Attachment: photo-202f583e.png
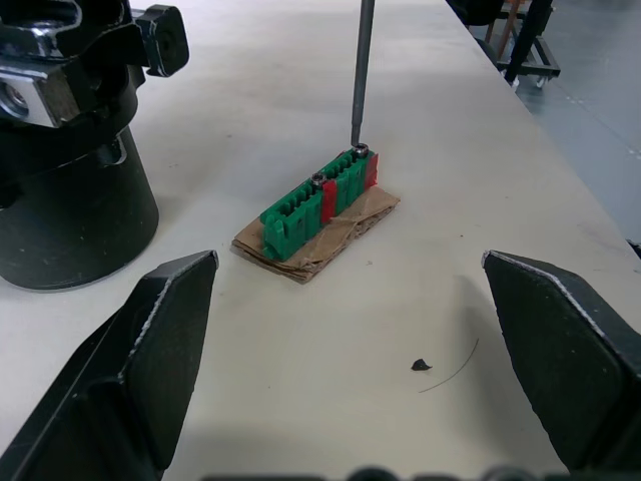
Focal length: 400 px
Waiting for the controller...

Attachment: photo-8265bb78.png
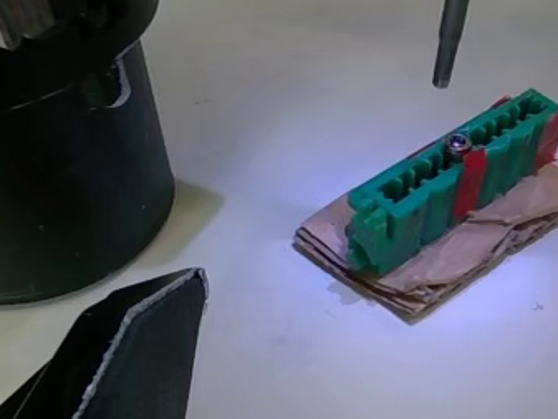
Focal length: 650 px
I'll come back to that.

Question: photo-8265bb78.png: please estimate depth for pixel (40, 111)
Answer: Estimated at 8.9 centimeters.

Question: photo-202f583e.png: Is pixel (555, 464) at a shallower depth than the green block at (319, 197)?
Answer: yep

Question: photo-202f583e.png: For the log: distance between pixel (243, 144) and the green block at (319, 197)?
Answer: I get 6.2 centimeters.

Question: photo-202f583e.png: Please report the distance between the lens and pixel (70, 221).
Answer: 9.5 centimeters, roughly.

